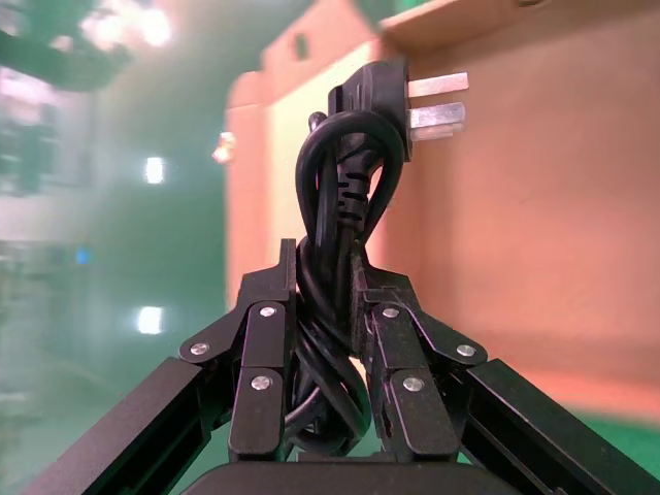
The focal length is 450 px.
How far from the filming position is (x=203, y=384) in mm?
99

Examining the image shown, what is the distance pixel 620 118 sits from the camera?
11.26 inches

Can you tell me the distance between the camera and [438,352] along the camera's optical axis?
0.365 feet

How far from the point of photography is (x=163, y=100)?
57.4cm

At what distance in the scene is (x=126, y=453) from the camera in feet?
0.251

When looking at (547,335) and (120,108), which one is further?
(120,108)

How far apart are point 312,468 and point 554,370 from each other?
0.925 ft

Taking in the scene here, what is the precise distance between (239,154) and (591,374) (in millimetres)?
369

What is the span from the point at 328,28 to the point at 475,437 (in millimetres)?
396

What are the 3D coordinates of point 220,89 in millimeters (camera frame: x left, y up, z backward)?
(126, 181, -505)

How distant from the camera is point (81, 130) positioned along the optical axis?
71.4cm

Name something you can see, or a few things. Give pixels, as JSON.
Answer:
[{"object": "power cord", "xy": [343, 196]}]

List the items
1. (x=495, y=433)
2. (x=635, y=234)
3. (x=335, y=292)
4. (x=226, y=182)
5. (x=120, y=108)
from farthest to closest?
(x=120, y=108)
(x=226, y=182)
(x=635, y=234)
(x=335, y=292)
(x=495, y=433)

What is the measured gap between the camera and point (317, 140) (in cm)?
13.9

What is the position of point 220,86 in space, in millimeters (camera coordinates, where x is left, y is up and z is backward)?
(126, 184, -505)

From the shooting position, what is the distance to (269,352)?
101 millimetres

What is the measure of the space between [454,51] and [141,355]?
1.712 ft

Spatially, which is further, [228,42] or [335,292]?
[228,42]
